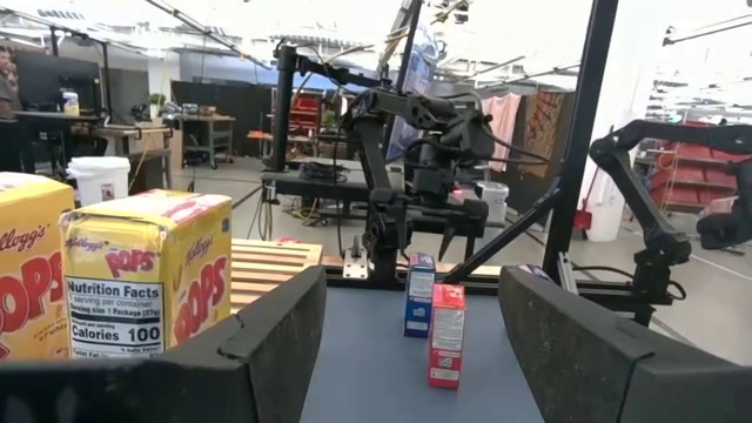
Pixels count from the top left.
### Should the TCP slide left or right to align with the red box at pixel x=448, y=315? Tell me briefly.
Looks like right.

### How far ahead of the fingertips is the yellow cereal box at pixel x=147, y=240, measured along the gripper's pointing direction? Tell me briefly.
Roughly 2.9 cm.

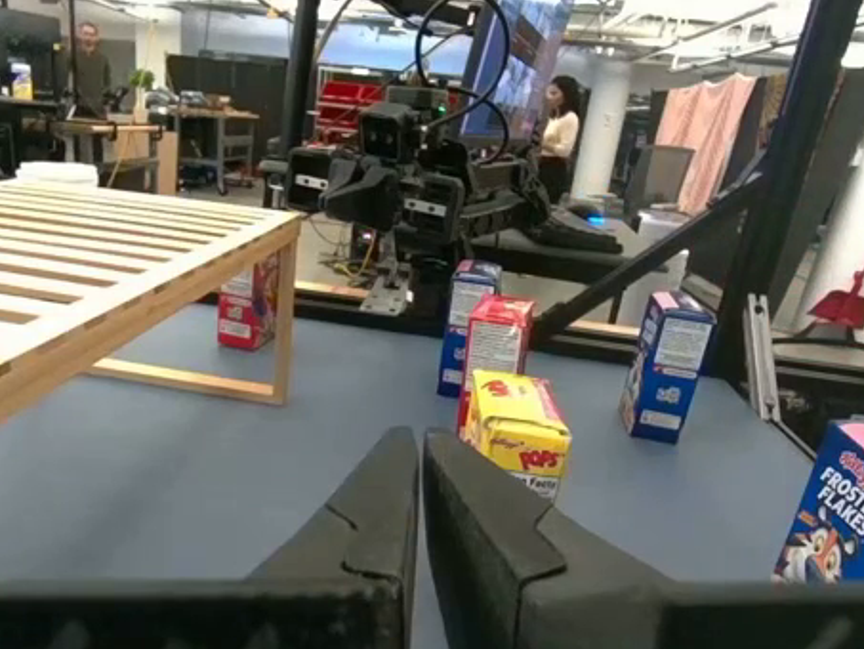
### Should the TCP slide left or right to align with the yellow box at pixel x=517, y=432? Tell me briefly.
Looks like right.

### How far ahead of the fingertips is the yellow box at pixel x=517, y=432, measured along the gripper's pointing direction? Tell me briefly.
Roughly 15.0 cm.

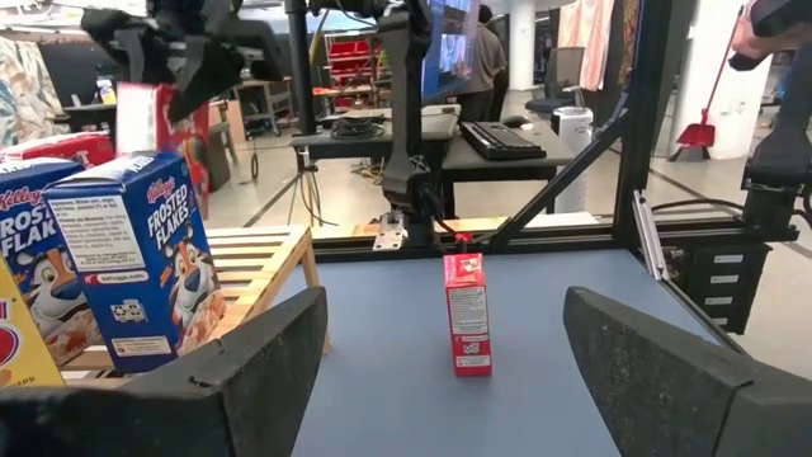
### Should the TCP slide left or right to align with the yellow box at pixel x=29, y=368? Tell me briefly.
Looks like left.

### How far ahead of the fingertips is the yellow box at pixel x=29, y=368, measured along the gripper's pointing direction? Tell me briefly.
Roughly 4.7 cm.

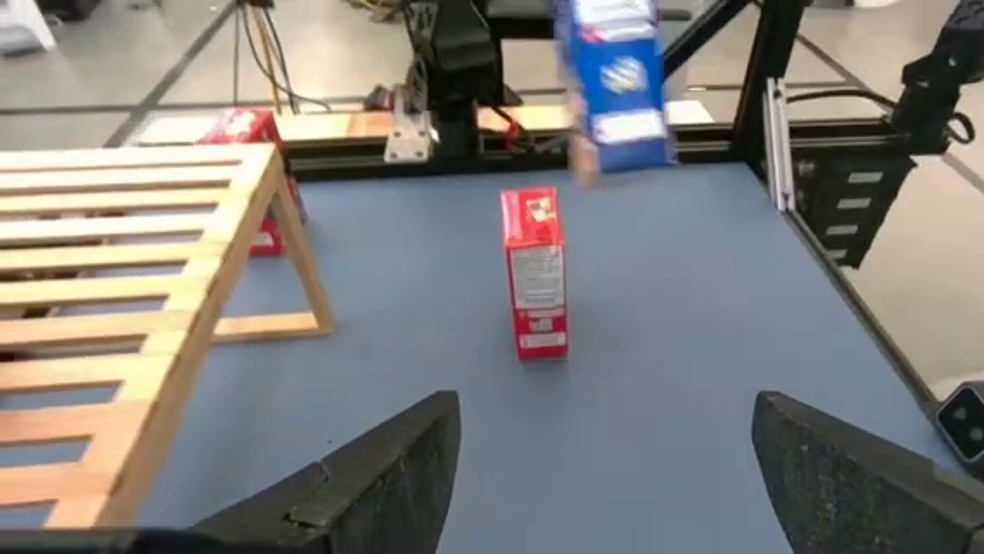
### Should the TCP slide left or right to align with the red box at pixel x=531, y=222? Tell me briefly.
Looks like left.

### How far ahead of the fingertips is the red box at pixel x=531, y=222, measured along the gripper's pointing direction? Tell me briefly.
Roughly 29.5 cm.

